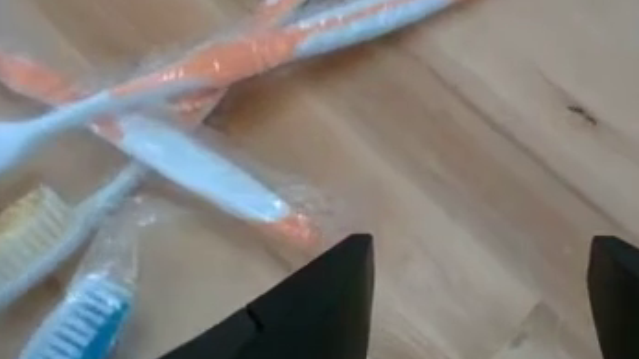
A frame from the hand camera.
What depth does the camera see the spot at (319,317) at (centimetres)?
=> 7.5 cm
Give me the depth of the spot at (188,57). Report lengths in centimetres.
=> 18.0 cm
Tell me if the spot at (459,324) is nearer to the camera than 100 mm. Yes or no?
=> no
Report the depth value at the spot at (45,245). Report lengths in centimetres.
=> 16.2 cm
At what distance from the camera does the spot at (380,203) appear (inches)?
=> 6.8 in
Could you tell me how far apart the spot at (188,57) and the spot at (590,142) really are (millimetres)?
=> 124 mm
